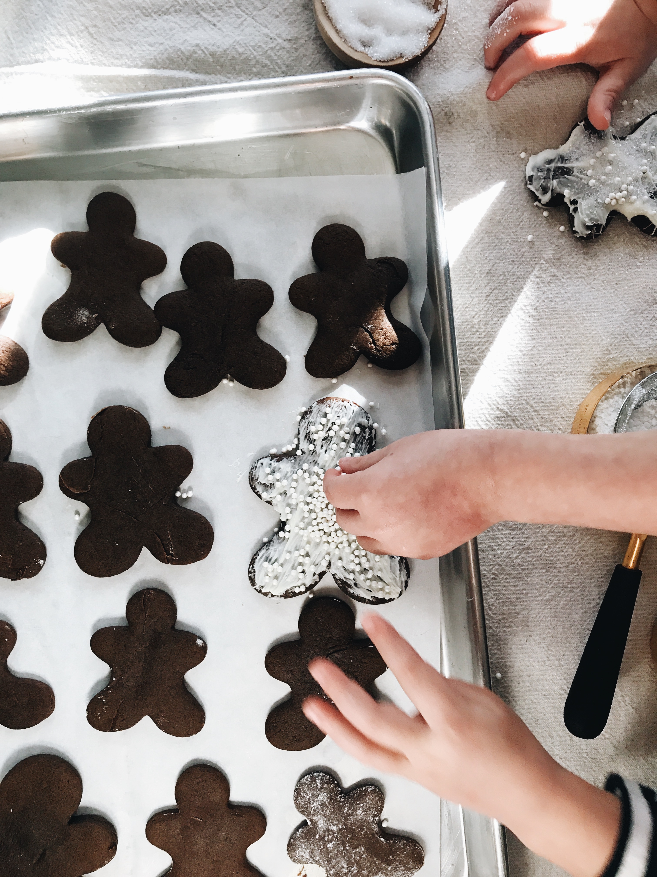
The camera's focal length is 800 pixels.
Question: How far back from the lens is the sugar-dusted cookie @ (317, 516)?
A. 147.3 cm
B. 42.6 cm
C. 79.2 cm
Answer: B.

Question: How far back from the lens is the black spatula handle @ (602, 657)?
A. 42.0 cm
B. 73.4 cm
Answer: A.

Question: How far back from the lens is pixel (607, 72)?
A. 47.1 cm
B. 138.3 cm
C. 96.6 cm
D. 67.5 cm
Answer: A.

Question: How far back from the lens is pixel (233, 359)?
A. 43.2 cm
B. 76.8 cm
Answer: A.

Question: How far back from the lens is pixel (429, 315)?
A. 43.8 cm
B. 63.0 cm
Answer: A.

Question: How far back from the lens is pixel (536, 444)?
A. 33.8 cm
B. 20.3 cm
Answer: A.

